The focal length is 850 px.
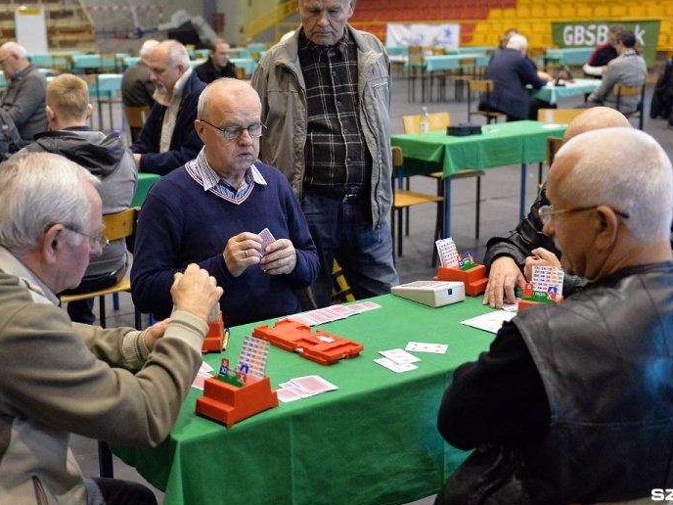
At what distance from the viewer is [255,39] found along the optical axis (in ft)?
82.6

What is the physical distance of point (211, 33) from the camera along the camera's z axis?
969 inches

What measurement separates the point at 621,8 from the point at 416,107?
7.28 metres

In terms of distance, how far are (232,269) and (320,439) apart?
71 cm

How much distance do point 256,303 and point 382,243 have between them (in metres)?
1.00

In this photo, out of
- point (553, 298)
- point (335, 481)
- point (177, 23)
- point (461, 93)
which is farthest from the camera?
point (177, 23)

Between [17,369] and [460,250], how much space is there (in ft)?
15.7

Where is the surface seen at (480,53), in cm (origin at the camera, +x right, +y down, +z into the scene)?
(300, -415, 1787)

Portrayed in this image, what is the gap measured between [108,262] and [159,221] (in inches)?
53.5

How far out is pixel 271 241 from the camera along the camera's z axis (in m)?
2.45

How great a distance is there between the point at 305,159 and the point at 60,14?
71.3 ft

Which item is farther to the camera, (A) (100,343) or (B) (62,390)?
(A) (100,343)

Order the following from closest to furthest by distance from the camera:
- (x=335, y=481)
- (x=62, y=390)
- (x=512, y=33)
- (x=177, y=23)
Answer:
1. (x=62, y=390)
2. (x=335, y=481)
3. (x=512, y=33)
4. (x=177, y=23)

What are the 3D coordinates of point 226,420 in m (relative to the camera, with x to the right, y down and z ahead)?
(-0.21, 0.33, 1.64)

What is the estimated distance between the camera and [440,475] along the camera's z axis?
78.2 inches

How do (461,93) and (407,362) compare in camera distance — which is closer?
(407,362)

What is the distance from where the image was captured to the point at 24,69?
5893mm

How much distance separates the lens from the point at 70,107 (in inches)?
147

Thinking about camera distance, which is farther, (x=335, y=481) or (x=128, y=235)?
(x=128, y=235)

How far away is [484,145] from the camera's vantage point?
6.03 metres

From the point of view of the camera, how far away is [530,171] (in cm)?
885

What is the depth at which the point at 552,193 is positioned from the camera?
1475 millimetres

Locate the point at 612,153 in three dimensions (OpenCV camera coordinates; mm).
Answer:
(447, -161, 1400)
